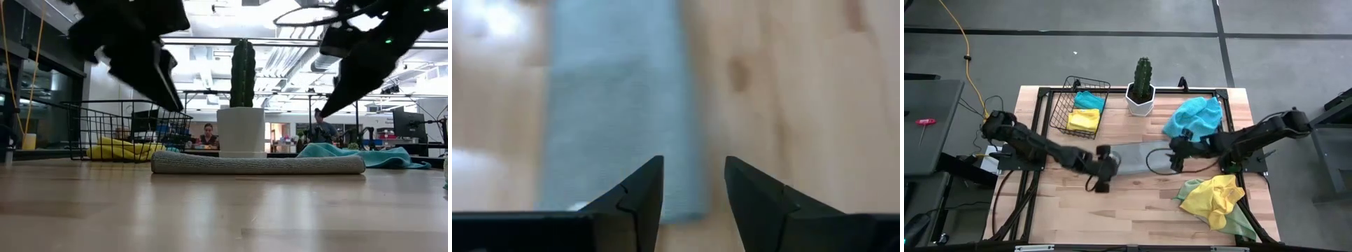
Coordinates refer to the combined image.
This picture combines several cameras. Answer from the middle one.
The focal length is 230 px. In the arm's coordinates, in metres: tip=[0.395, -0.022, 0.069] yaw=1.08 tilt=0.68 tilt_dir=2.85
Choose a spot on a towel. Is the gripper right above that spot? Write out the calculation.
Towel: pixel (616, 105)
Spot straight below the gripper: (706, 181)
Offset right in the picture ≈ -0.081 m
Offset up in the picture ≈ 0.071 m
Picture right, in the arm's axes = (cos(yaw), sin(yaw)) = (cos(1.08), sin(1.08)) = (0.471, 0.882)
Picture up, in the arm's axes = (-sin(yaw), cos(yaw)) = (-0.882, 0.471)
Move = offset right * picture right + offset up * picture up = -0.081 * (0.471, 0.882) + 0.071 * (-0.882, 0.471) = (-0.101, -0.038) m
New position = tip + move = (0.395, -0.022) + (-0.101, -0.038) = (0.294, -0.060) m
Distance to move = sqrt((-0.101)^2 + (-0.038)^2) = 0.108 m
Lined up (within 0.02 m)? 0.108 >= 0.02, so no
